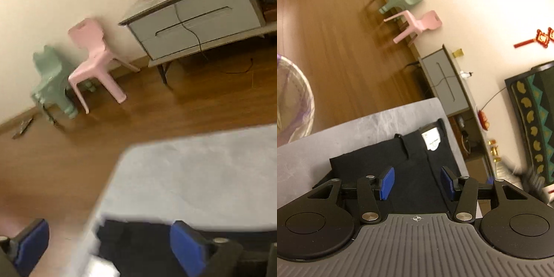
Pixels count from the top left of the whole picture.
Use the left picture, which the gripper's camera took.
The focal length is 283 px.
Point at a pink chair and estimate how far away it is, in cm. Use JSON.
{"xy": [95, 57], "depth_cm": 182.6}
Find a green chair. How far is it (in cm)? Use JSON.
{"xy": [49, 79], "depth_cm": 211.2}
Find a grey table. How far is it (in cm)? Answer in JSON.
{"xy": [274, 170], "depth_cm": 27.5}
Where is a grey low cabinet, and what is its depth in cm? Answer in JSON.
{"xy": [219, 9], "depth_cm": 102.7}
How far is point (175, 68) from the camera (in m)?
1.617
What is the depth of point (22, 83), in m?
2.616
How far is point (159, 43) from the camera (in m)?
1.329
